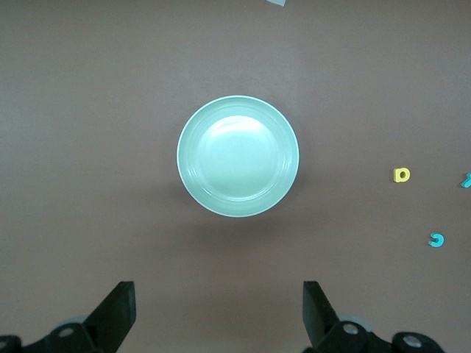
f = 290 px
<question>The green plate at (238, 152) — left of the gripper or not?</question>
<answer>nope</answer>
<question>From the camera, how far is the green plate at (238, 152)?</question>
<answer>It's about 48.1 centimetres away.</answer>
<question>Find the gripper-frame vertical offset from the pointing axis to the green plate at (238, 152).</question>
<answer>Around 8.0 centimetres up, I think.</answer>
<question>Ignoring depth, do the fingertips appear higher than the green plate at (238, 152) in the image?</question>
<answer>Nope.</answer>
